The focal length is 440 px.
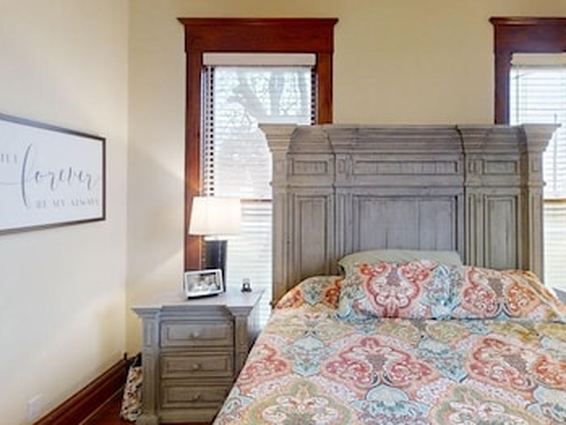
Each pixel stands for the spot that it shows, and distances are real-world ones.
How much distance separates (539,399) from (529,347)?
1.68ft

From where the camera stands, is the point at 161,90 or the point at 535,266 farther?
the point at 161,90

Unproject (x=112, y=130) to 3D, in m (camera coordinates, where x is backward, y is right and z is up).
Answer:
(-3.12, -1.11, 0.54)

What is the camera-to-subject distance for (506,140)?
9.14 ft

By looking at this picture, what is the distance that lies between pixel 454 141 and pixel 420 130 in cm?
24

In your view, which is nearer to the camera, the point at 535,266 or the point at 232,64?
the point at 535,266

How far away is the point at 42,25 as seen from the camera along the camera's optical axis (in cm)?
249

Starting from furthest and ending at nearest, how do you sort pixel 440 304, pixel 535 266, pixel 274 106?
pixel 274 106
pixel 535 266
pixel 440 304

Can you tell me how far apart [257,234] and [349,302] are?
1.11 meters

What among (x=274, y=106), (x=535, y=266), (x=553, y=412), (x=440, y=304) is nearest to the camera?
(x=553, y=412)

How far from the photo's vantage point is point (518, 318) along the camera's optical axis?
212 cm

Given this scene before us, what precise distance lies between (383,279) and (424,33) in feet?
6.01

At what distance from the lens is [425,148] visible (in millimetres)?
2869

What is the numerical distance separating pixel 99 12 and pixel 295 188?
5.42 ft

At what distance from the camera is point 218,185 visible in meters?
3.23

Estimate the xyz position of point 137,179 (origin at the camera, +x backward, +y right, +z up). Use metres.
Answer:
(-3.27, -1.01, 0.23)

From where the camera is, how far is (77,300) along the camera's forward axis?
8.89 ft

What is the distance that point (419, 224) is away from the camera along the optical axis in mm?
2856

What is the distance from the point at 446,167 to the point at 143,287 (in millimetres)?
2281

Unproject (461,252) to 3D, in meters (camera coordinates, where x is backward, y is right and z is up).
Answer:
(-2.81, 1.21, -0.27)

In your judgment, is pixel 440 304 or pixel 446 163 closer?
pixel 440 304

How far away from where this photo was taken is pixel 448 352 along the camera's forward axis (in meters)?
1.68

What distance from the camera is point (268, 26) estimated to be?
3161mm
